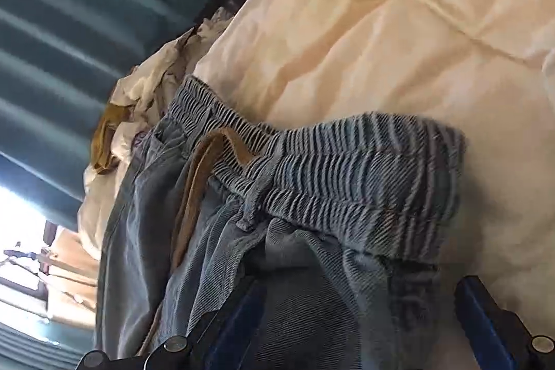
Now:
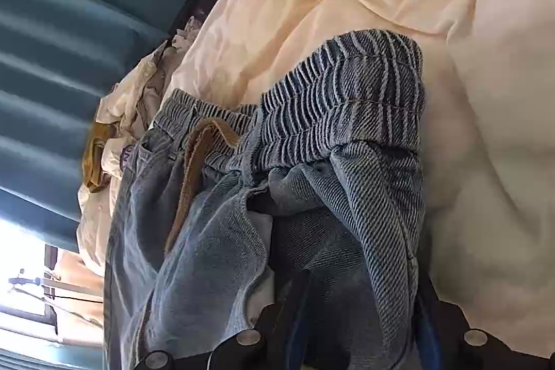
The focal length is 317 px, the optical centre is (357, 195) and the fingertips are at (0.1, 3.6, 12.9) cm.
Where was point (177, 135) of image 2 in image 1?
[192, 133]
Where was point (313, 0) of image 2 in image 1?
out of view
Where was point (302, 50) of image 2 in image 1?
[357, 58]
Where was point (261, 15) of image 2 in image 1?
[308, 10]
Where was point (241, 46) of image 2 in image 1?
[280, 41]
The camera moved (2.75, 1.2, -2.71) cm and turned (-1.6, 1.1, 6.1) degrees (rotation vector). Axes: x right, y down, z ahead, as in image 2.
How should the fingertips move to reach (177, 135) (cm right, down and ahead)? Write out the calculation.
In image 1: (192, 133)
Lens distortion: too large to triangulate
Estimated depth ~ 27.5 cm
Right of the camera ~ -17.9 cm
Down from the camera ~ -6.0 cm
Offset = (right, down, depth) - fingertips = (-17.9, -6.0, 27.5) - (0.1, 3.6, 12.9) = (-18.0, -9.6, 14.6) cm
Between the fingers? no
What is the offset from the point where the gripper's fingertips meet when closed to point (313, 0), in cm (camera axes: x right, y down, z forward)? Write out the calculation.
In image 1: out of view, so can't triangulate
Estimated depth ~ 21.4 cm
Right of the camera ~ -3.5 cm
Down from the camera ~ -15.4 cm
Offset = (right, down, depth) - fingertips = (-3.5, -15.4, 21.4) - (0.1, 3.6, 12.9) = (-3.6, -19.0, 8.5) cm
Between the fingers? no
